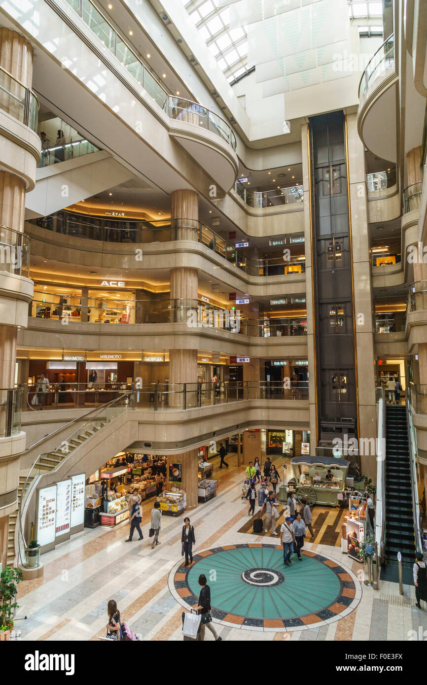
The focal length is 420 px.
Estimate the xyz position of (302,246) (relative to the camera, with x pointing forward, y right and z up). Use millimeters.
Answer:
(28859, 6141, 6615)

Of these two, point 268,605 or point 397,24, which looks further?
point 397,24

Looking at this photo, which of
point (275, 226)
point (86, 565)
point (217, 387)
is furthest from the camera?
point (275, 226)

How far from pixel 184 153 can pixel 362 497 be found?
15.7 metres

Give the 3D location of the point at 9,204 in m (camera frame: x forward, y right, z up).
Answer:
(9.89, -4.81, 3.25)

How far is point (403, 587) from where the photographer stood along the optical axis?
10633 millimetres

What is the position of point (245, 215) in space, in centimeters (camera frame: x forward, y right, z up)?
(2642, 203, 801)

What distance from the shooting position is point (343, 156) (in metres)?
23.8

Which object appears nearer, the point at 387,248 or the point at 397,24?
the point at 397,24

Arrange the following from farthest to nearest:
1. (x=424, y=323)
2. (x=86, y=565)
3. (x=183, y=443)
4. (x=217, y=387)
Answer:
1. (x=217, y=387)
2. (x=183, y=443)
3. (x=424, y=323)
4. (x=86, y=565)

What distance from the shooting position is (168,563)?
1195 cm

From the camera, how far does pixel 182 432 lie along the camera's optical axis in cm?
1703

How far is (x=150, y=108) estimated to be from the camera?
50.8 ft

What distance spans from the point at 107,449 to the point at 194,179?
12381 millimetres

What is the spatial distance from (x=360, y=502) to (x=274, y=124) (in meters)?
22.4

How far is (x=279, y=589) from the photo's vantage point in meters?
10.4

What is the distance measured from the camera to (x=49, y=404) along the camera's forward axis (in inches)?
613

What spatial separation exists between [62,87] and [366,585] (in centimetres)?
1615

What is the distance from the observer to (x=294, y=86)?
2127cm

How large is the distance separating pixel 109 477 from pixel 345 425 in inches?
499

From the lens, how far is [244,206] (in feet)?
86.1

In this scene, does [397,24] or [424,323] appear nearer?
[397,24]

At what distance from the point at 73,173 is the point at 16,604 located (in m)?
12.7
